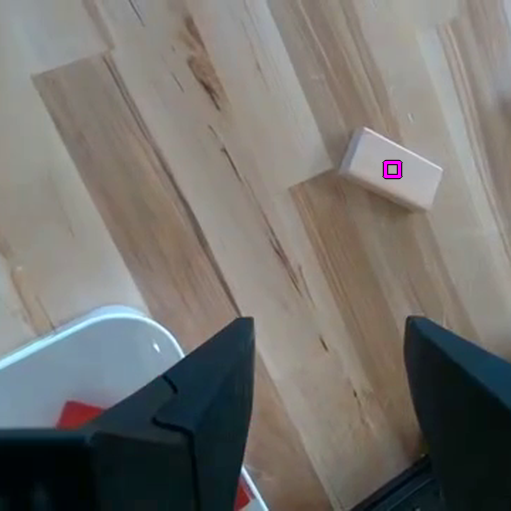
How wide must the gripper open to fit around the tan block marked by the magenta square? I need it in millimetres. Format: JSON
{"result_mm": 32}

